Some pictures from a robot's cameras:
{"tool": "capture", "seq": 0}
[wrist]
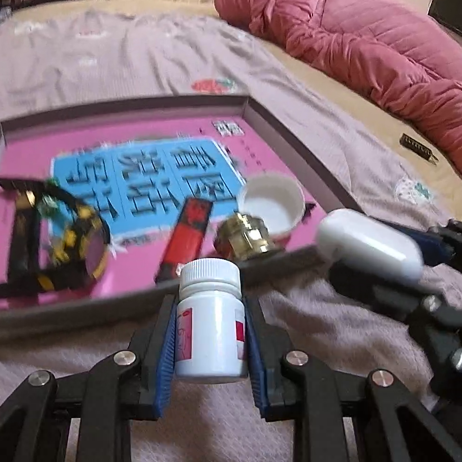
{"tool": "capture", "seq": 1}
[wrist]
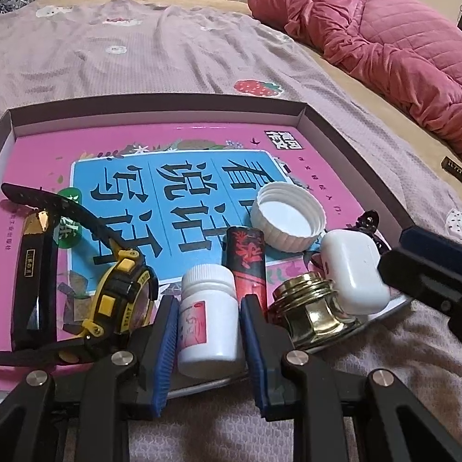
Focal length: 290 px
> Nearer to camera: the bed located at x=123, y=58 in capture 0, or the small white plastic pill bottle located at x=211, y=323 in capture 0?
small white plastic pill bottle
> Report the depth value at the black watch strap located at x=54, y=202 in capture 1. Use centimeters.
14.2
